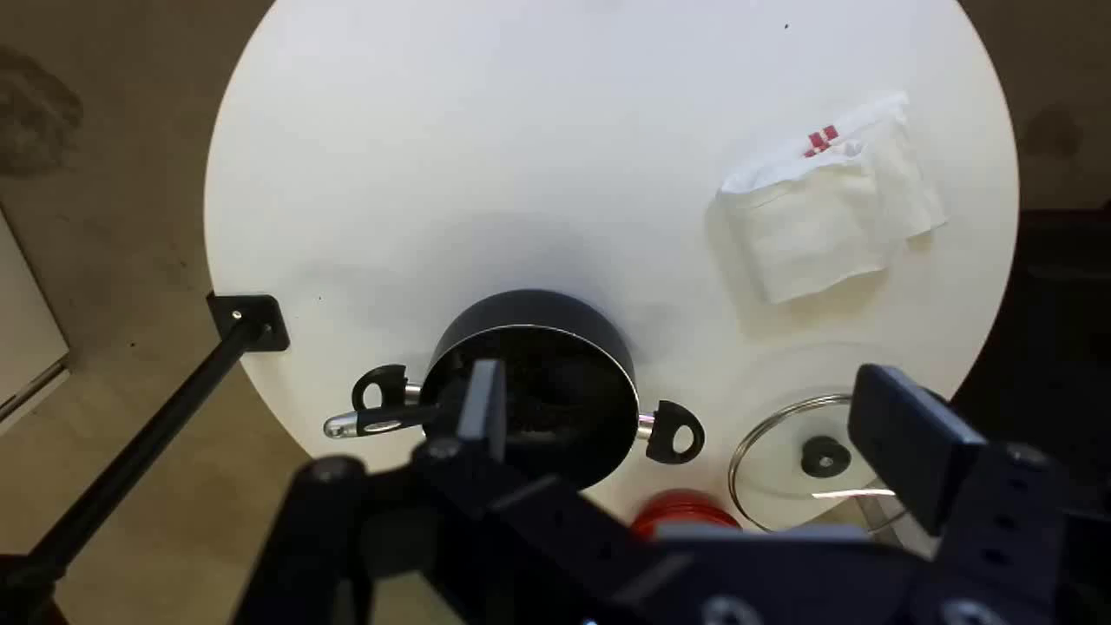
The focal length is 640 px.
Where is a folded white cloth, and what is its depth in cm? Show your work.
Position in the image: (821, 226)
Edges: (805, 135), (863, 274)
Span in the image = √((863 - 805)² + (274 - 135)²) = 151 px
Actual span ≈ 16.4 cm
Depth = focal length × actual span / span in the image = 640 × 16.4 / 151 = 69.5 cm
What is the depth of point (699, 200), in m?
0.676
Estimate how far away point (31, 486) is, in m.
1.865
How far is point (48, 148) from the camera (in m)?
1.402
